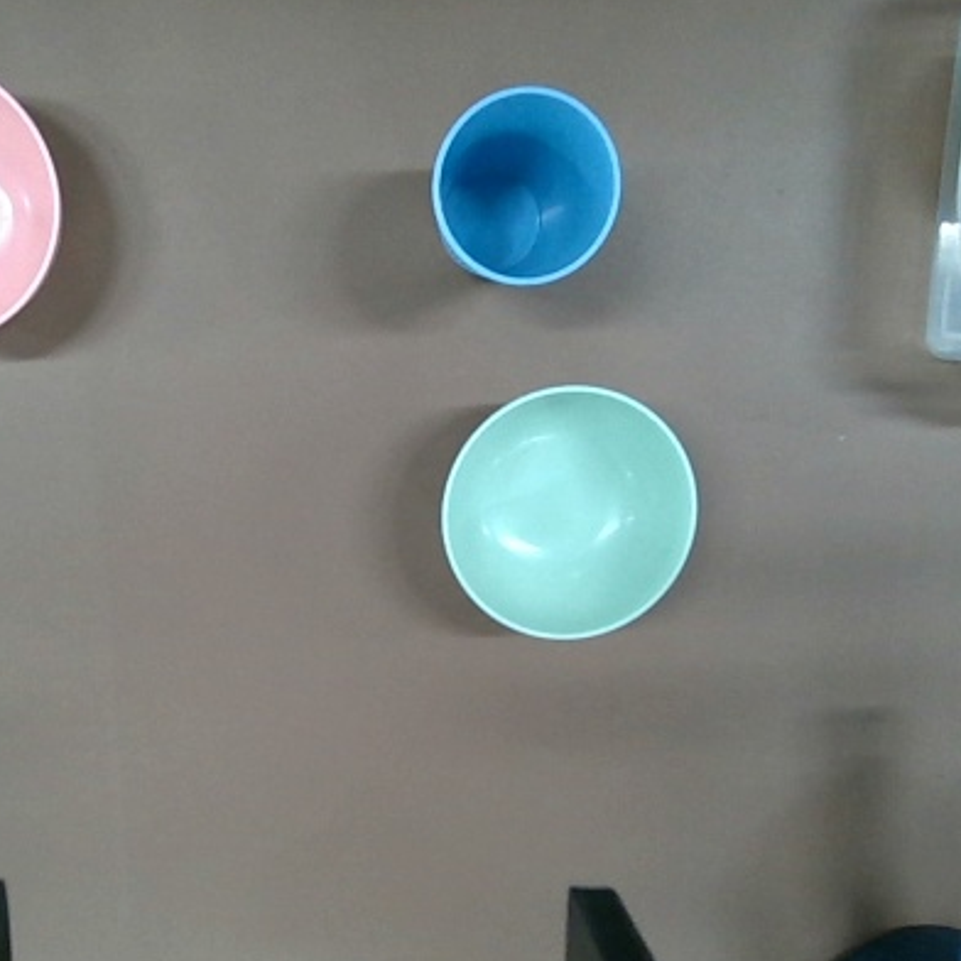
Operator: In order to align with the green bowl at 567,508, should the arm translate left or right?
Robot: Right, judging by the image.
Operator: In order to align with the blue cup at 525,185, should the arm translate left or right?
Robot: Right, judging by the image.
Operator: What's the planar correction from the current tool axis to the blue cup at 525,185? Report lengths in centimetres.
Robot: It's 10.3 cm right and 22.0 cm up in the gripper's frame.
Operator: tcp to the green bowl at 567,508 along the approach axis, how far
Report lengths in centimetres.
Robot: Around 39.3 cm forward.
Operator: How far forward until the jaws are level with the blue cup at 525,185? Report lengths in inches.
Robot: The blue cup at 525,185 is 14.5 in ahead.
